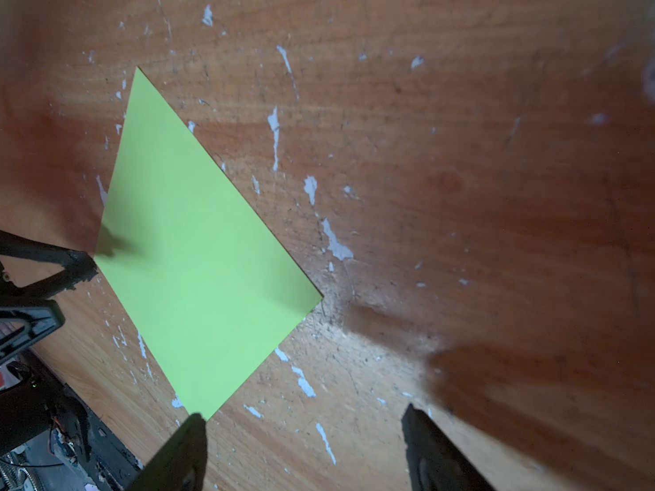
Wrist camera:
end effector to the paper at (213, 289) axial: 7.2 cm
hand lateral shift for the paper at (213, 289): 5.0 cm left
the paper at (213, 289) vert. offset from the gripper's centerline, wrist cam: 0.3 cm up
